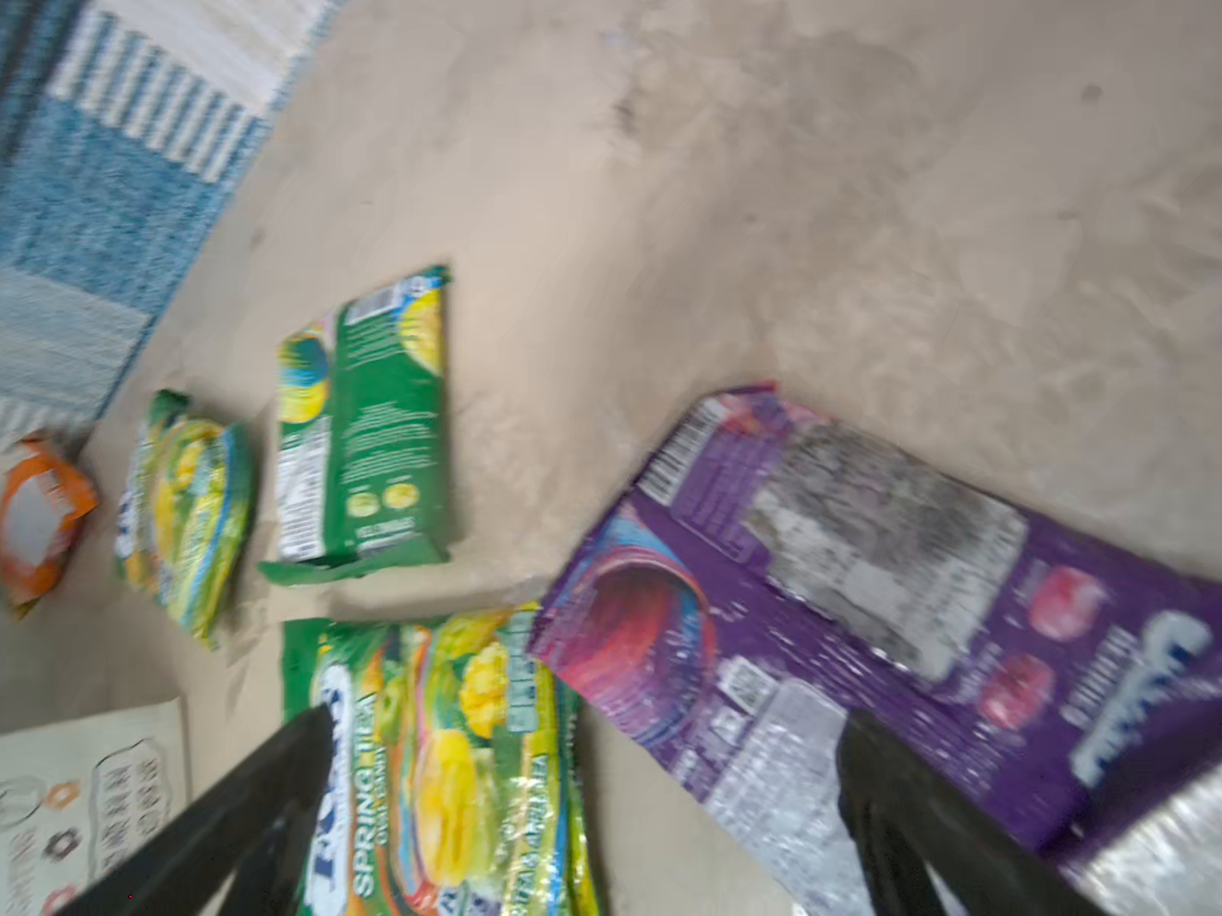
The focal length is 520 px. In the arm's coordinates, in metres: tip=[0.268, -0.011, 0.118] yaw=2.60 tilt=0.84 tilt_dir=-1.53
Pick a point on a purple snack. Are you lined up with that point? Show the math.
Purple snack: pixel (849, 583)
Spot straight below the gripper: (700, 678)
Error right in the image ≈ 0.041 m
Error up in the image ≈ 0.026 m
Image right, in the arm's axes = (cos(yaw), sin(yaw)) = (cos(2.60), sin(2.60)) = (-0.857, 0.516)
Image up, in the arm's axes = (-sin(yaw), cos(yaw)) = (-0.516, -0.857)
Move = error right × image right + error up × image up = 0.041 × (-0.857, 0.516) + 0.026 × (-0.516, -0.857) = (-0.049, -0.001) m
New position = tip + move = (0.268, -0.011) + (-0.049, -0.001) = (0.219, -0.012) m
Length of the move = √((-0.049)² + (-0.001)²) = 0.049 m
Lined up (within 0.02 m)? 0.049 ≥ 0.02, so no
